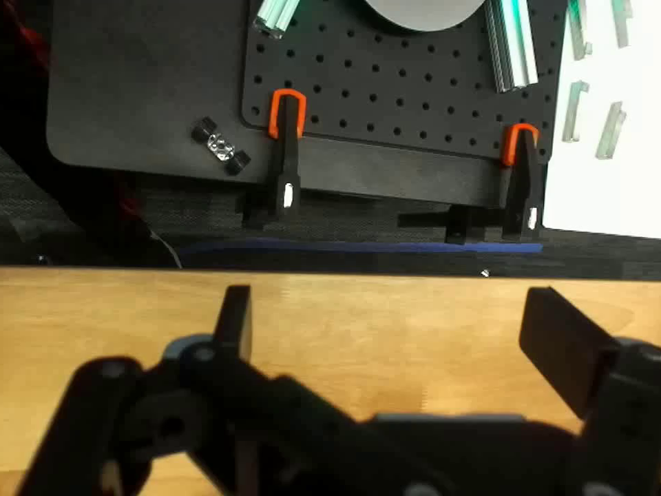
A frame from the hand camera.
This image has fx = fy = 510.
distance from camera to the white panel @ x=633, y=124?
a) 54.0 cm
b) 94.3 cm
a
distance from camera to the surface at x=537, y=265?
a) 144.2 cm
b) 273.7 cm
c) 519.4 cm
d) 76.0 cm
a
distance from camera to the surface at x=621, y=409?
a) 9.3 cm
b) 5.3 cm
a
